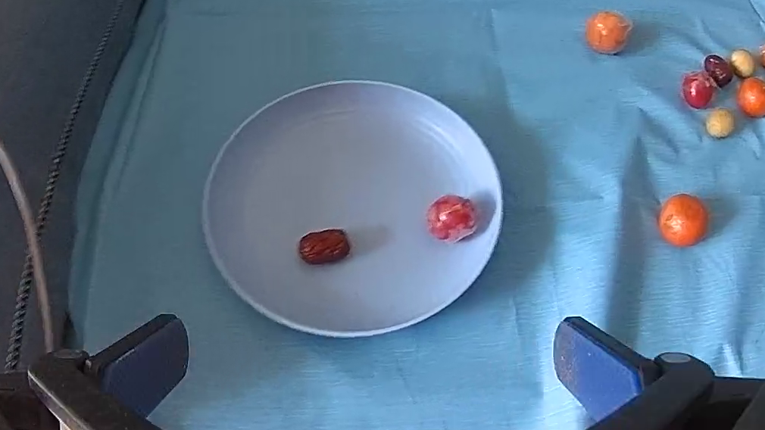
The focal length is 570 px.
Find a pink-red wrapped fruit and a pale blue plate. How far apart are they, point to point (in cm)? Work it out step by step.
Pink-red wrapped fruit: pixel (452, 217), depth ~ 34.5 cm
Pale blue plate: pixel (270, 164), depth ~ 39.1 cm
Gap across the image ~ 12.5 cm
Depth gap = 39.1 - 34.5 = 4.6 cm
Distance = sqrt(gap across the image**2 + depth gap**2) = sqrt(12.5**2 + 4.6**2) = 13.3 cm
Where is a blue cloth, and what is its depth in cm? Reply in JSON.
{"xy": [361, 20], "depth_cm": 48.5}
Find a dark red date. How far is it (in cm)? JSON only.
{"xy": [325, 245], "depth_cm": 34.7}
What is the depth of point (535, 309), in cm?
34.0
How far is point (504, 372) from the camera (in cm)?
32.0
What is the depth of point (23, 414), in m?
0.081
